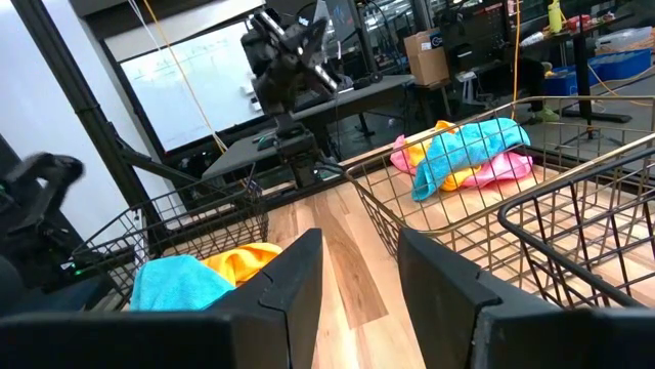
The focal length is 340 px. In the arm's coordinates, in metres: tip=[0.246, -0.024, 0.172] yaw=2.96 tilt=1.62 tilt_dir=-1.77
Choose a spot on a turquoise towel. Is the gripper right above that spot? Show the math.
Turquoise towel: pixel (504, 134)
Where the gripper would land: below the picture
Error right in the picture ≈ 0.213 m
Error up in the picture ≈ 0.376 m
Picture right, in the arm's axes = (cos(yaw), sin(yaw)) = (cos(2.96), sin(2.96)) = (-0.984, 0.181)
Picture up, in the arm's axes = (-sin(yaw), cos(yaw)) = (-0.181, -0.984)
Move = error right × picture right + error up × picture up = 0.213 × (-0.984, 0.181) + 0.376 × (-0.181, -0.984) = (-0.278, -0.331) m
Target = tip + move = (0.246, -0.024) + (-0.278, -0.331) = (-0.032, -0.355) m
Length of the move = √((-0.278)² + (-0.331)²) = 0.432 m
Lined up (within 0.02 m)? 0.432 ≥ 0.02, so no
